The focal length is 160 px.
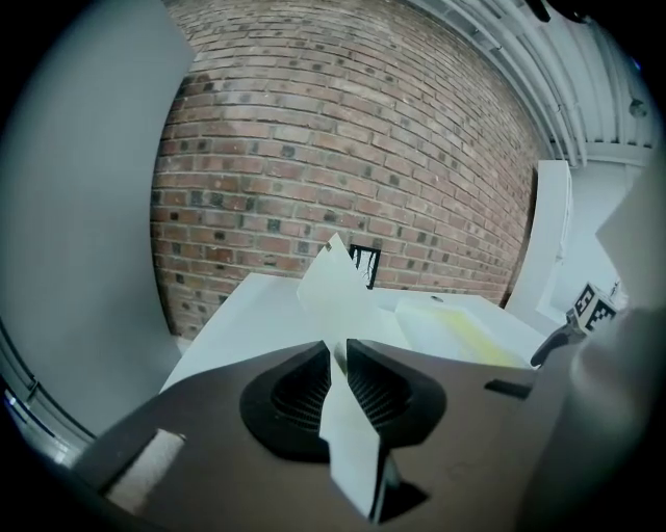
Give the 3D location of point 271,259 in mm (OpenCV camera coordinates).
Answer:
(-216, -14, 502)

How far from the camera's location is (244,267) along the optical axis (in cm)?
49.0

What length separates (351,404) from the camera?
0.172 m

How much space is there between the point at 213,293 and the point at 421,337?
0.680 meters

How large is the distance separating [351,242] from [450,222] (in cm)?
46.9

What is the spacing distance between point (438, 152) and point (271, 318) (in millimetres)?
811

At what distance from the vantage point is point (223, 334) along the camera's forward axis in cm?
23.2

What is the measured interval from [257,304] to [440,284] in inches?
30.89

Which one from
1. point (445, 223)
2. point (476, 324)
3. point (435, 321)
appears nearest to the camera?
point (476, 324)

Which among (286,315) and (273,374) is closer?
(273,374)

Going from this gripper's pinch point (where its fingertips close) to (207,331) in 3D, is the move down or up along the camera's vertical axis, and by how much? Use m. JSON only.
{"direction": "down", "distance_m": 0.070}

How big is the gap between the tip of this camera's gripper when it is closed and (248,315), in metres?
0.279

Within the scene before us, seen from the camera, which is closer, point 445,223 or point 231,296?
point 231,296

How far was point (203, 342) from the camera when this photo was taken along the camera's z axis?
0.199 meters

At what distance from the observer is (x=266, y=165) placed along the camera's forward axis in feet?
1.347

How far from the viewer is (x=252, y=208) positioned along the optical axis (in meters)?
0.441

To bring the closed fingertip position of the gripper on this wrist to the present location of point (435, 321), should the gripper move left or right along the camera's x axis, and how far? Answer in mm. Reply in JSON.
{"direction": "right", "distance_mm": 281}

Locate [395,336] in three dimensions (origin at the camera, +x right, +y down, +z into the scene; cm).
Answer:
(13.4, 16.3, 32.1)

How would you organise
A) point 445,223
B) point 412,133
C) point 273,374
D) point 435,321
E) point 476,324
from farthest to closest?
point 445,223, point 412,133, point 435,321, point 476,324, point 273,374

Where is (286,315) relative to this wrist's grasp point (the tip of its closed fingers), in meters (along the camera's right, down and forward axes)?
(-0.119, 0.064, 0.225)

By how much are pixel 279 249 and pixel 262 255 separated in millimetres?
59

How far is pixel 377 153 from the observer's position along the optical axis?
0.457m

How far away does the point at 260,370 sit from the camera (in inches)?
2.46

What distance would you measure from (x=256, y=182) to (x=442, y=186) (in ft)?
2.284

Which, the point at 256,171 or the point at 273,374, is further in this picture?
the point at 256,171

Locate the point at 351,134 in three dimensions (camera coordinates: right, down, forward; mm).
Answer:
(49, -419, 424)

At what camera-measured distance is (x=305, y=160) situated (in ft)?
1.405
